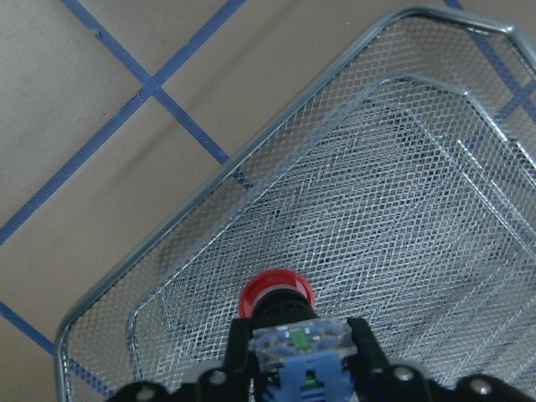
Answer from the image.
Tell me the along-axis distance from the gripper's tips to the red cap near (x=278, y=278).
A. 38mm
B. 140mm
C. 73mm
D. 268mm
A.
